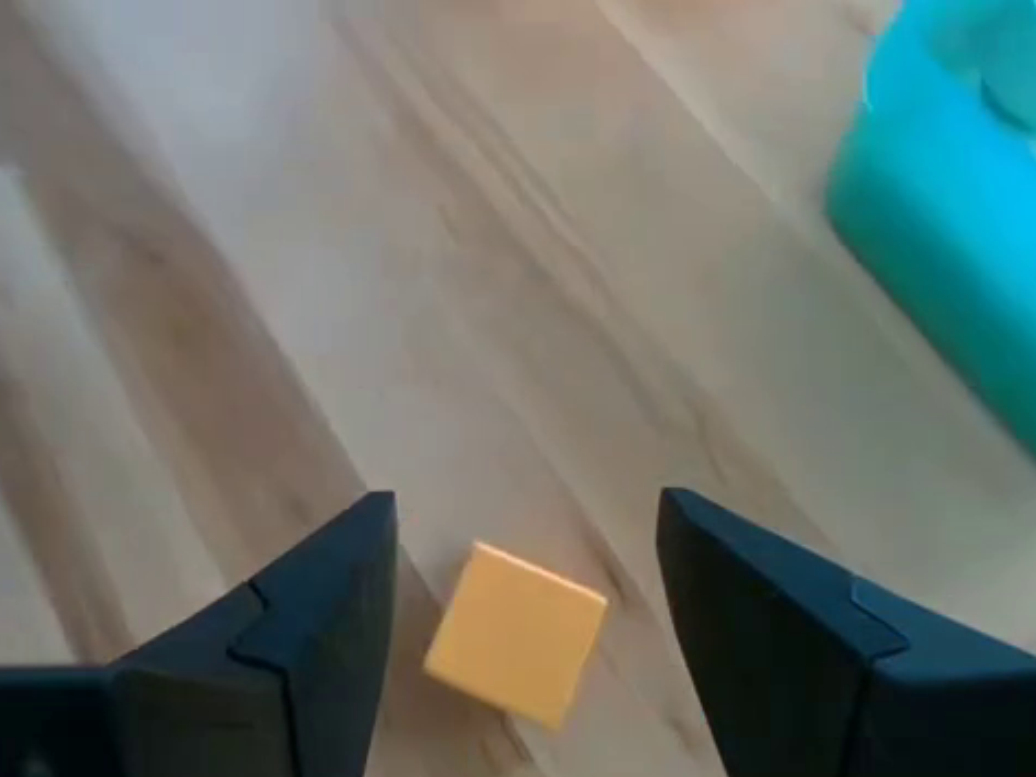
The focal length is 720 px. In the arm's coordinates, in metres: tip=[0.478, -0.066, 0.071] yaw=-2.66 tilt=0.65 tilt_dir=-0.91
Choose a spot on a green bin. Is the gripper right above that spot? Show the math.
Green bin: at (1012, 286)
Spot straight below the gripper: (547, 551)
Error right in the picture ~ 0.099 m
Error up in the picture ~ 0.051 m
Picture right, in the arm's axes = (cos(yaw), sin(yaw)) = (cos(-2.66), sin(-2.66)) = (-0.886, -0.463)
Picture up, in the arm's axes = (-sin(yaw), cos(yaw)) = (0.463, -0.886)
Move = error right * picture right + error up * picture up = 0.099 * (-0.886, -0.463) + 0.051 * (0.463, -0.886) = (-0.064, -0.091) m
Goal = tip + move = (0.478, -0.066) + (-0.064, -0.091) = (0.414, -0.157) m
Length of the move = sqrt((-0.064)**2 + (-0.091)**2) = 0.111 m
Lined up (within 0.02 m)? 0.111 >= 0.02, so no
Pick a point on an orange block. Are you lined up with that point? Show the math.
Orange block: at (512, 637)
Spot straight below the gripper: (547, 551)
Error right in the picture ~ -0.007 m
Error up in the picture ~ -0.020 m
Picture right, in the arm's axes = (cos(yaw), sin(yaw)) = (cos(-2.66), sin(-2.66)) = (-0.886, -0.463)
Picture up, in the arm's axes = (-sin(yaw), cos(yaw)) = (0.463, -0.886)
Move = error right * picture right + error up * picture up = -0.007 * (-0.886, -0.463) + (-0.020) * (0.463, -0.886) = (-0.003, 0.021) m
Goal = tip + move = (0.478, -0.066) + (-0.003, 0.021) = (0.475, -0.045) m
Length of the move = sqrt((-0.003)**2 + 0.021**2) = 0.021 m
Lined up (within 0.02 m)? 0.021 >= 0.02, so no
